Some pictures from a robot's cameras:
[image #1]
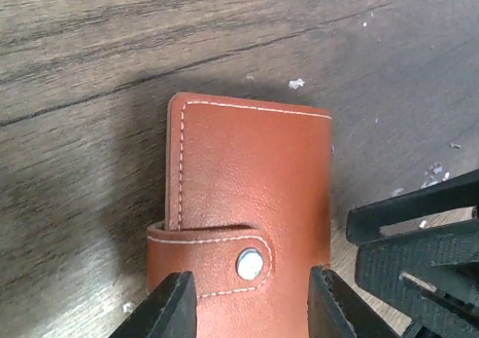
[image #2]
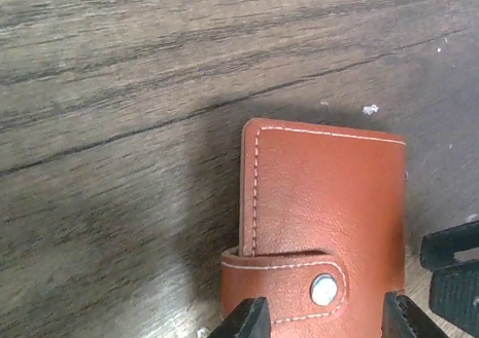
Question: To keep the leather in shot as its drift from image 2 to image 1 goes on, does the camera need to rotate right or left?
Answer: left

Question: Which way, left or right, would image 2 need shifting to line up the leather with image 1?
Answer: left

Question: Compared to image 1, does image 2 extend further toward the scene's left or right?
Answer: left

